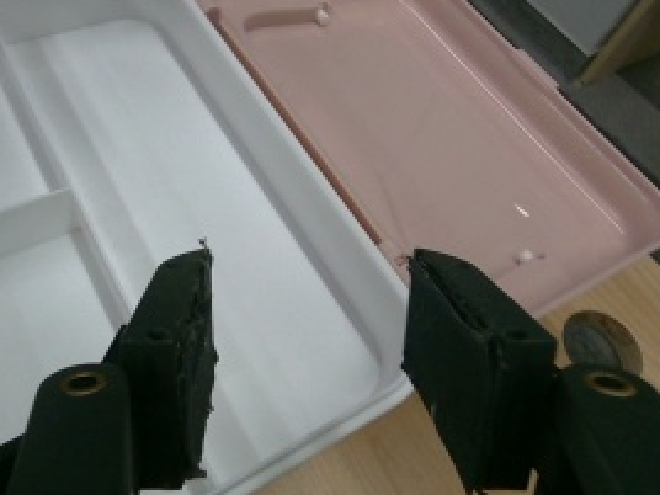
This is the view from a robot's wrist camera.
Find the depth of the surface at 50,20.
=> Approx. 0.221 metres.
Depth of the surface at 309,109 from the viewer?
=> Approx. 0.264 metres.
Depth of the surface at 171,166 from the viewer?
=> Approx. 0.206 metres.
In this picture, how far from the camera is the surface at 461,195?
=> Approx. 0.259 metres.
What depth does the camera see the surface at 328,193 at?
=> Approx. 0.187 metres.
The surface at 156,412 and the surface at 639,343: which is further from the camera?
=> The surface at 639,343.
